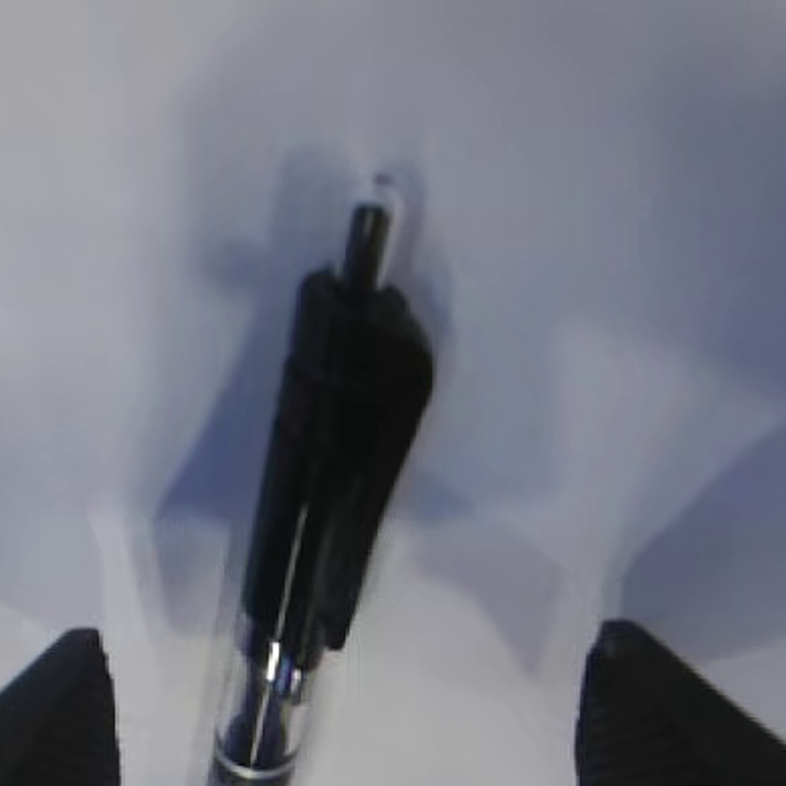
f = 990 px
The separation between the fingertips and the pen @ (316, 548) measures 0.015 metres.
